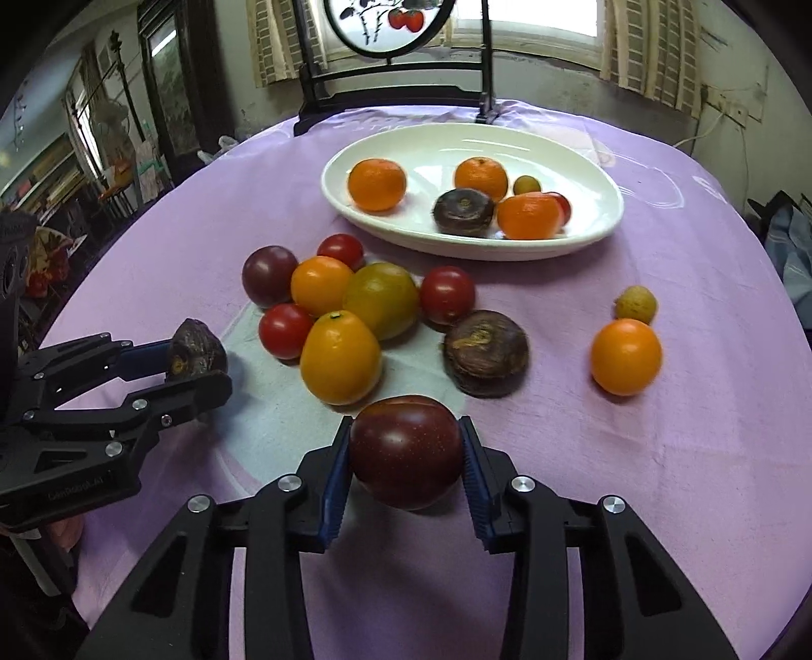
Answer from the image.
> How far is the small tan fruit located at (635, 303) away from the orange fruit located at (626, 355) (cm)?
roughly 5.1 centimetres
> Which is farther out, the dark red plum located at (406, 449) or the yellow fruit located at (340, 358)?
the yellow fruit
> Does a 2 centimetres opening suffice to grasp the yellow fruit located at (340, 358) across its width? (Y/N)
N
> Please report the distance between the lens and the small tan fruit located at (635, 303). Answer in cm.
roughly 14.3 centimetres
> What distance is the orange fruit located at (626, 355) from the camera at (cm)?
roughly 11.5 centimetres
